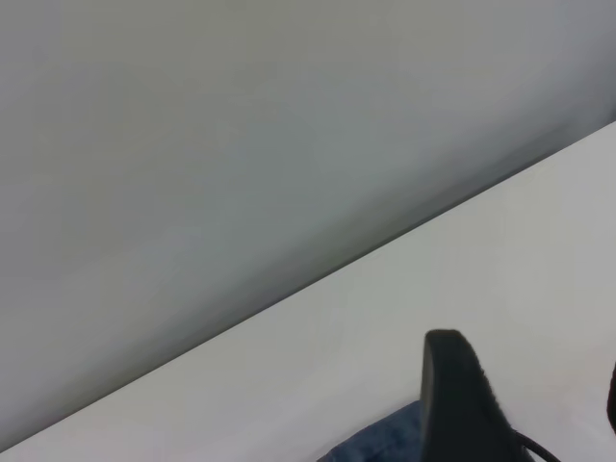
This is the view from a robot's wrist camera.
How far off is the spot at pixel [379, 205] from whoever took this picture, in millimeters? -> Estimated at 579 millimeters.
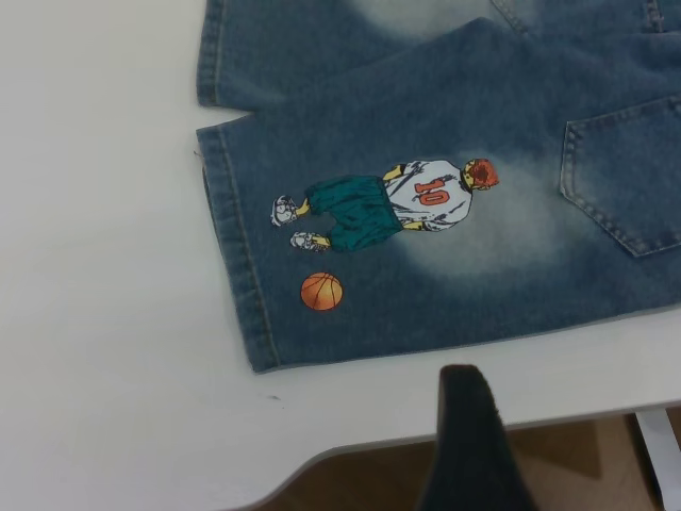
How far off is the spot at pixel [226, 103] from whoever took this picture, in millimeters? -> Estimated at 436 millimeters.
